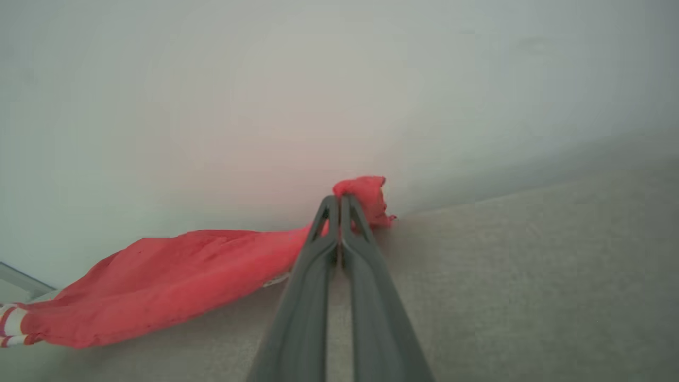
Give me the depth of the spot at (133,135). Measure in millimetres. I'd say 339 millimetres.
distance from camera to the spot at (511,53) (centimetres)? 25.8 centimetres, roughly.
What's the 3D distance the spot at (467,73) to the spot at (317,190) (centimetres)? About 23.7 centimetres.
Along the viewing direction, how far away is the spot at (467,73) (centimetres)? 27.3 centimetres from the camera.
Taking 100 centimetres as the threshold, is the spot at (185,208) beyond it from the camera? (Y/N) N
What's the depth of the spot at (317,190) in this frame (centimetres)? It's 38.6 centimetres away.
